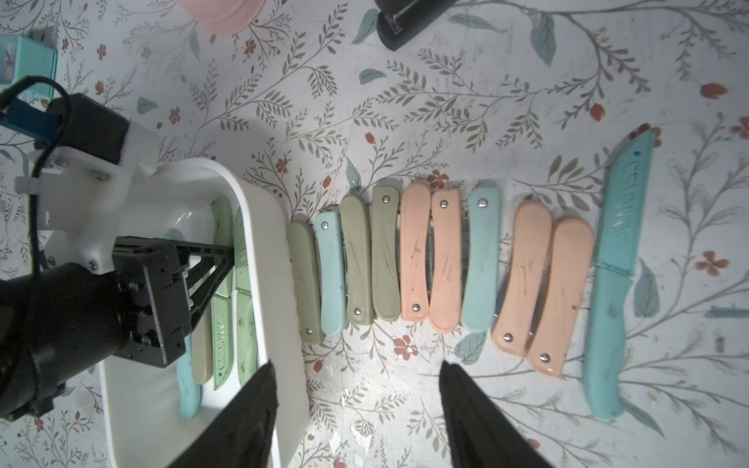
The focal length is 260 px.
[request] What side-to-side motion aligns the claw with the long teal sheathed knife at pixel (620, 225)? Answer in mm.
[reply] Right: 163 millimeters.
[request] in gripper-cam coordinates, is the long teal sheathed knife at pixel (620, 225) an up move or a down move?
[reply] Up.
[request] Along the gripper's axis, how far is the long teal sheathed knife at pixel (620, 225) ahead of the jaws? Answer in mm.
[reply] About 89 millimeters.
